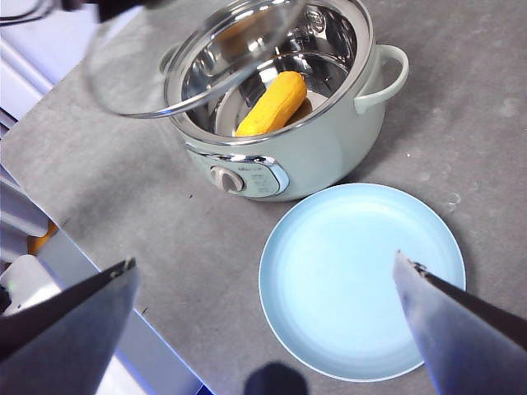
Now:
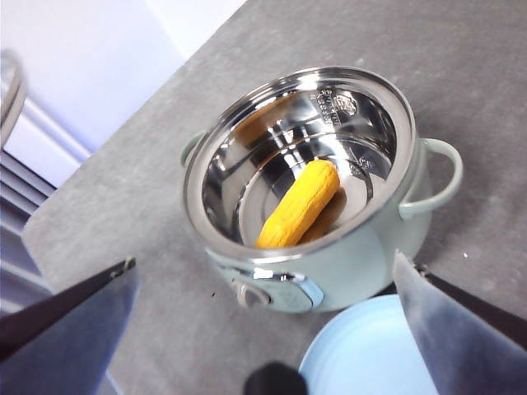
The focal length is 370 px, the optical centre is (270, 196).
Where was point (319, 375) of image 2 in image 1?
[282, 250]
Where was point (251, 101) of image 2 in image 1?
[231, 12]
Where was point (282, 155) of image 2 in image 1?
[258, 70]
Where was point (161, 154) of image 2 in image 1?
[136, 76]
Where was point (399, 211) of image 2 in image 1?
[355, 105]
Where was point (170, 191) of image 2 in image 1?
[146, 110]
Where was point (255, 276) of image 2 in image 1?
[232, 159]
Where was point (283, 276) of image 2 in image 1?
[256, 158]
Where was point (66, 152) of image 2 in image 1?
[30, 85]
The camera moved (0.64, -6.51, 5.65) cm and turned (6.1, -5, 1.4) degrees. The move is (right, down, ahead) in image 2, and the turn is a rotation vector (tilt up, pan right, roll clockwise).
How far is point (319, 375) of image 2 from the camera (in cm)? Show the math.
Same point in image 1: (282, 250)
Lens distortion: small
Corrected for the turn = (282, 250) rotated by (-6.1, 5, -1.4) degrees = (317, 291)
Shift in y = 291 - 375 = -84 px
Pixels from centre = 291 - 196 = 95 px
Depth = (focal length * move down - pixels from centre * move ahead) / shift = (370 * (-6.51) - 95 * 5.65) / (-84) = (-2408.7 - 536.75) / (-84) = -2945.45 / (-84) = 35.1 cm
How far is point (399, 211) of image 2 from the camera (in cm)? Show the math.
Same point in image 1: (355, 105)
Lens distortion: small
Corrected for the turn = (355, 105) rotated by (-6.1, 5, -1.4) degrees = (386, 142)
Shift in y = 142 - 211 = -69 px
Pixels from centre = 142 - 196 = -54 px
Depth = (focal length * move down - pixels from centre * move ahead) / shift = (370 * (-6.51) - (-54) * 5.65) / (-69) = (-2408.7 - (-305.1)) / (-69) = -2103.6 / (-69) = 30.5 cm
